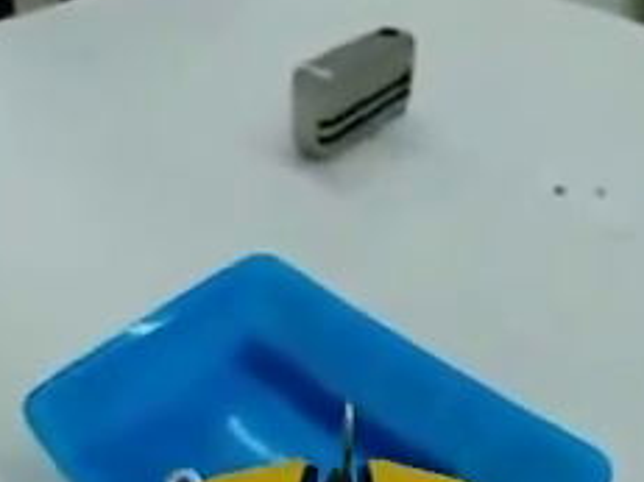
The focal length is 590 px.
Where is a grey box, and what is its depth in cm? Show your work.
Position in the image: (352, 87)
Edge pixels: (332, 47), (370, 125)
Span in pixels = √((370 − 332)² + (125 − 47)²) = 87 px
Actual span ≈ 6.4 cm
Distance from the camera = focal length × actual span / span in pixels = 590 × 6.4 / 87 = 43.4 cm
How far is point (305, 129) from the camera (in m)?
0.398
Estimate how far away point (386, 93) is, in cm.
43.5
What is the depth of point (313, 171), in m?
0.400
